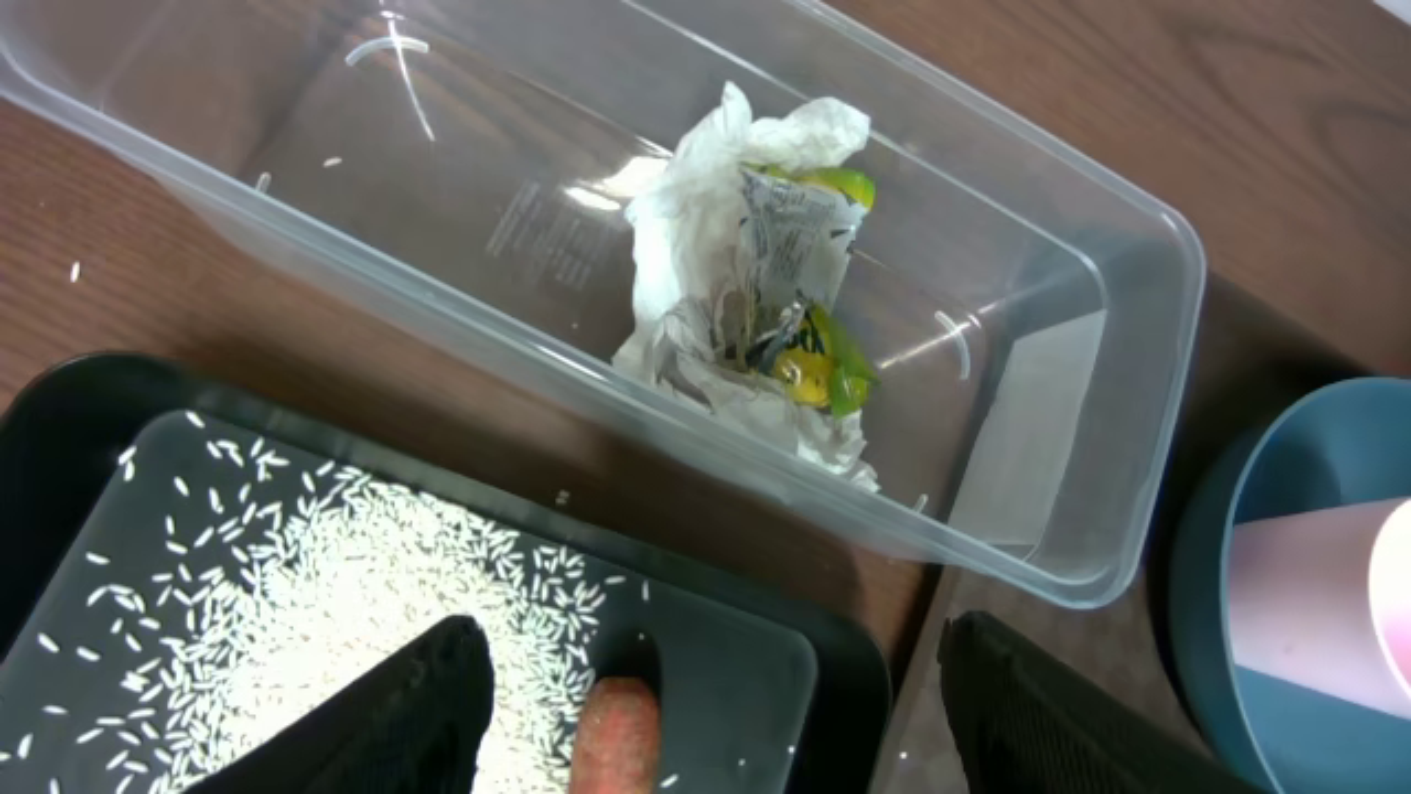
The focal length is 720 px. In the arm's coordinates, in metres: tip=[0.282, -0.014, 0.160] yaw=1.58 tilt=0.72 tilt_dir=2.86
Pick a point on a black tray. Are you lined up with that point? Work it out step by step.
Black tray: pixel (84, 409)
Going straight down, the gripper lands at: (591, 595)
Offset right in the picture ≈ -0.155 m
Offset up in the picture ≈ 0.053 m
Picture right, in the arm's axes = (cos(yaw), sin(yaw)) = (cos(1.58), sin(1.58)) = (-0.009, 1.000)
Picture up, in the arm's axes = (-sin(yaw), cos(yaw)) = (-1.000, -0.009)
Move = offset right * picture right + offset up * picture up = -0.155 * (-0.009, 1.000) + 0.053 * (-1.000, -0.009) = (-0.052, -0.155) m
New position = tip + move = (0.282, -0.014) + (-0.052, -0.155) = (0.230, -0.169) m
Length of the move = sqrt((-0.052)^2 + (-0.155)^2) = 0.163 m
Lined up (within 0.02 m)? 0.163 >= 0.02, so no
